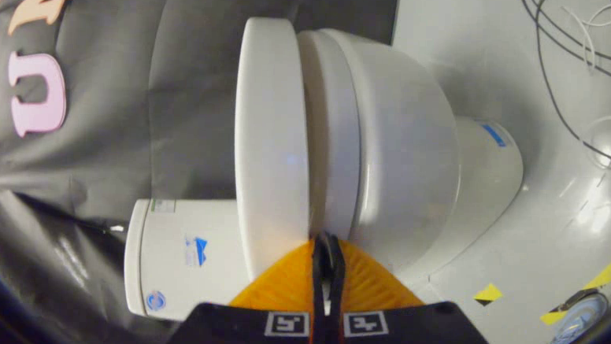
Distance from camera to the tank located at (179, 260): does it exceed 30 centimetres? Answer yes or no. yes
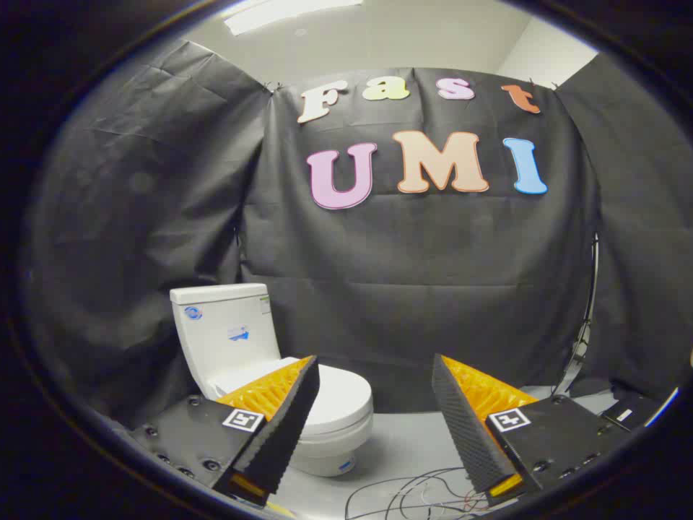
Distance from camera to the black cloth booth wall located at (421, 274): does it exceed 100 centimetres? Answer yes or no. no
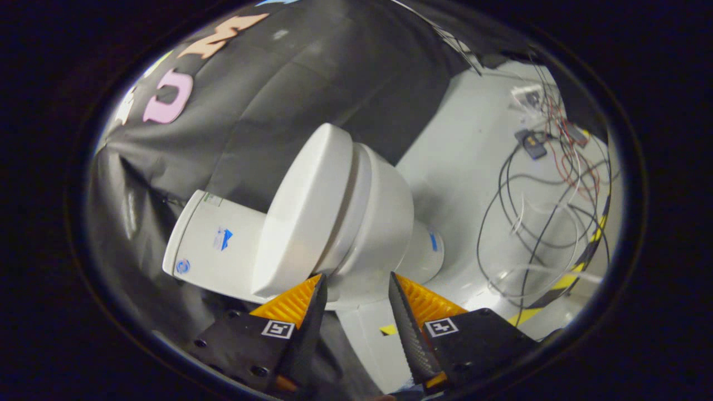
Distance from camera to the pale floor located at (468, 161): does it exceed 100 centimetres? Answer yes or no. no
